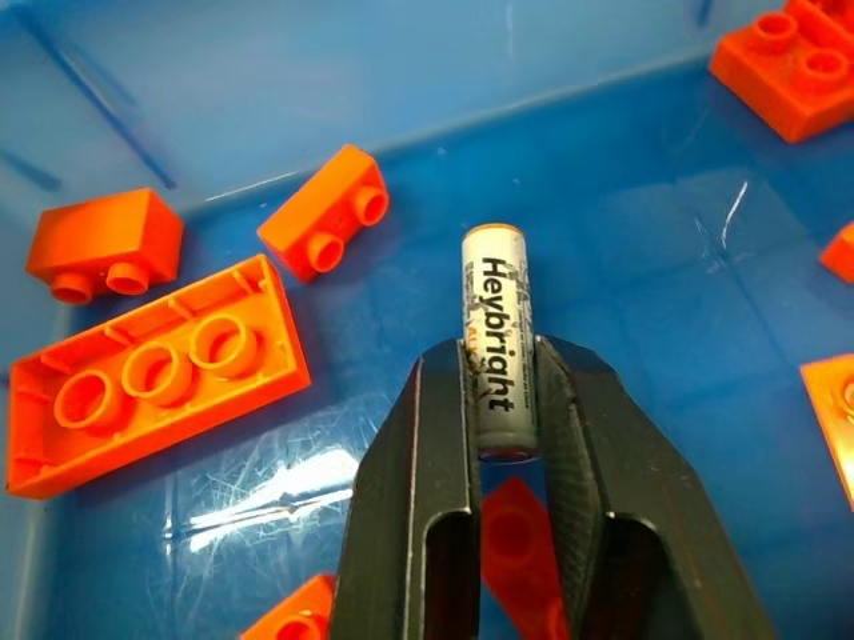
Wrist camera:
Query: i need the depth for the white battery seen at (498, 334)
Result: Somewhere near 9.9 centimeters.
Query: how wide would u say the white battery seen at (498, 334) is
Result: About 1.3 centimeters, judging by the image.
